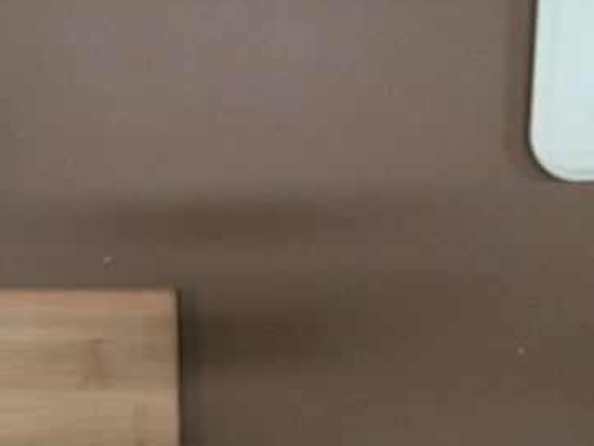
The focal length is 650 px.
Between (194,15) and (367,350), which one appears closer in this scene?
(194,15)

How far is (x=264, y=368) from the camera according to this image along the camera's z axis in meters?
0.47

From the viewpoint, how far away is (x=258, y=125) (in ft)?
1.45

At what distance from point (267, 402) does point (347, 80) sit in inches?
9.37

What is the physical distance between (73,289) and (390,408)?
249mm

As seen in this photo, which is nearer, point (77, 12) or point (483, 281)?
point (77, 12)

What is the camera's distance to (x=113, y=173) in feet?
1.42

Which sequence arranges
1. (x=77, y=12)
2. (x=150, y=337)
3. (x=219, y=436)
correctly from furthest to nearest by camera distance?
(x=219, y=436) > (x=150, y=337) > (x=77, y=12)

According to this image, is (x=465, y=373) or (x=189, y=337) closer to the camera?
(x=189, y=337)

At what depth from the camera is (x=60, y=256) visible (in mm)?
438

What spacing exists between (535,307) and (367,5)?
247 millimetres

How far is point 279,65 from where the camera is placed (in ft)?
1.43

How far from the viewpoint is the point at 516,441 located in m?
0.50

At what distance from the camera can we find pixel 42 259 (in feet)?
1.43

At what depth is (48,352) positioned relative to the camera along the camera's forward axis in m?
0.43

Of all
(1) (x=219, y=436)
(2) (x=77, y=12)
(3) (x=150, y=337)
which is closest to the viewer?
(2) (x=77, y=12)

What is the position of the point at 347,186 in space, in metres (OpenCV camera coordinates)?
(0.034, -0.025, 0.455)

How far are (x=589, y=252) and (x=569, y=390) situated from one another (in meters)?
0.11

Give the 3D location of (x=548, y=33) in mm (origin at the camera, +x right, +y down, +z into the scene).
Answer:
(167, -127, 453)

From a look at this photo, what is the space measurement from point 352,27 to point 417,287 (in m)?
0.19

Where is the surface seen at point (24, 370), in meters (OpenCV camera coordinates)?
(-0.193, 0.105, 0.434)

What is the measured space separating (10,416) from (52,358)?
54 millimetres

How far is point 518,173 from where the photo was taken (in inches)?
18.46
